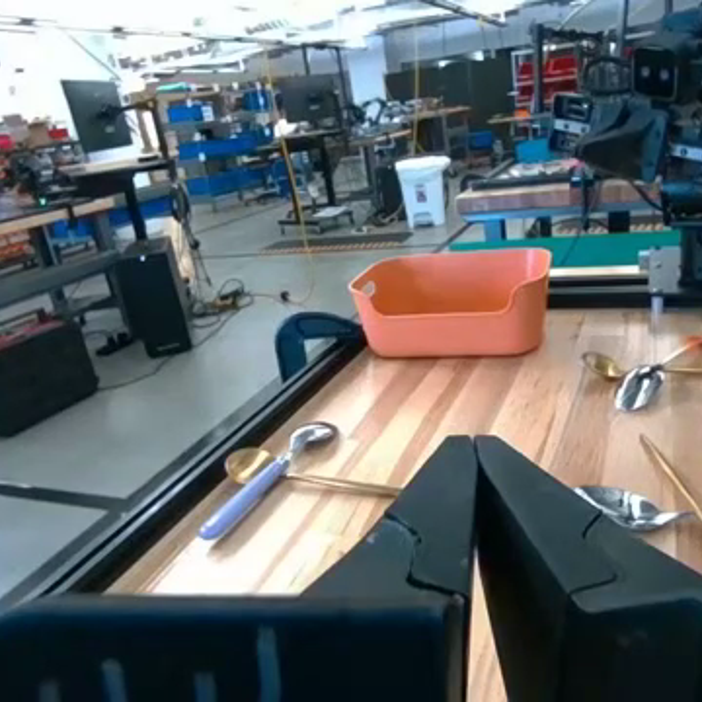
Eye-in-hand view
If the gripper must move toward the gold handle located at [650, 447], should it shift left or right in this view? right
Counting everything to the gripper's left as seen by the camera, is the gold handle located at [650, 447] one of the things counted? no
